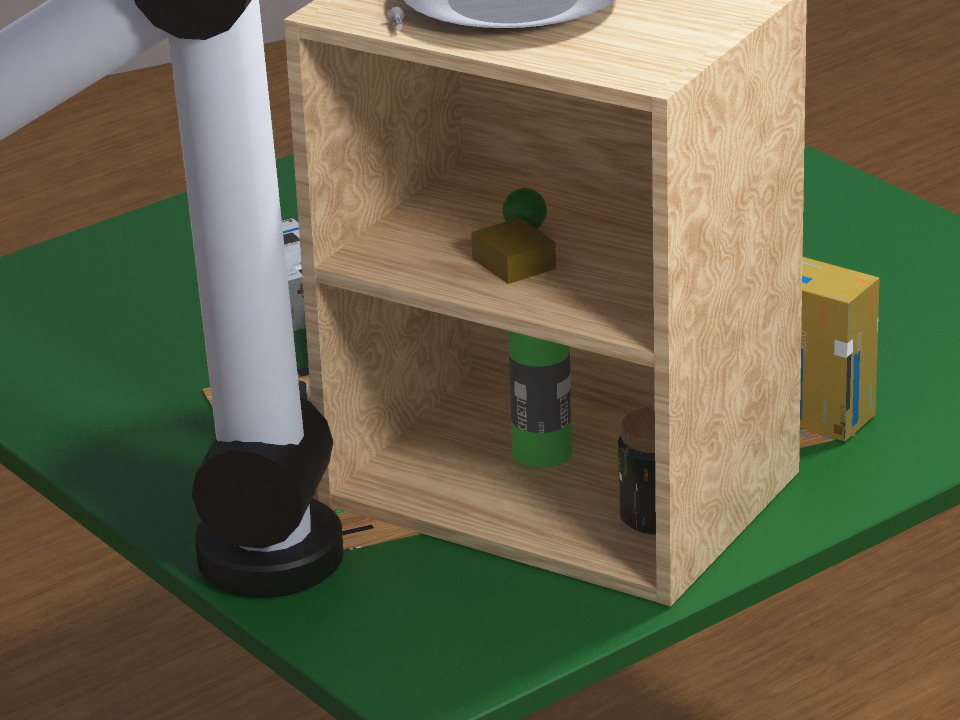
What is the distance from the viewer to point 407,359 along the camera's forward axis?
3180 millimetres

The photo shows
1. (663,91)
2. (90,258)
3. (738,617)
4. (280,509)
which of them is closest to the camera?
(663,91)

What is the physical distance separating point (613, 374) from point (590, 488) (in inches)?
6.26

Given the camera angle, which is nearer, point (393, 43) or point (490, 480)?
point (393, 43)

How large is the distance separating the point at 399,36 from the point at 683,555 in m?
0.550

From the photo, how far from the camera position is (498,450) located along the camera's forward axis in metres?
3.168

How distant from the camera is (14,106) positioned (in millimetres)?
2786

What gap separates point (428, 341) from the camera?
3209 millimetres

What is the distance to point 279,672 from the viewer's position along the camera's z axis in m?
2.909

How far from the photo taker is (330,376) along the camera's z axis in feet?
10.024

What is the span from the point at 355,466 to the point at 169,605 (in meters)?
1.512

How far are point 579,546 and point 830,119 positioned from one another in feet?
10.097

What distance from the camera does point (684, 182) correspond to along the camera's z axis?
9.038 ft

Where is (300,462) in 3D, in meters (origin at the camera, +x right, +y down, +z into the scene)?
(-0.167, 0.095, 2.938)

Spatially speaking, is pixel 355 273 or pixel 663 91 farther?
pixel 355 273

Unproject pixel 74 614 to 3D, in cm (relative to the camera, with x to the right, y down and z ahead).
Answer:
(-58.7, 36.9, 458.1)

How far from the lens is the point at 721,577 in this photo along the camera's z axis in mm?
2983

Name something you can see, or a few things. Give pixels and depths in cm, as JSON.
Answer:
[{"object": "bolt", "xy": [396, 17], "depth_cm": 283.9}, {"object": "ball", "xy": [525, 207], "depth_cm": 300.5}]
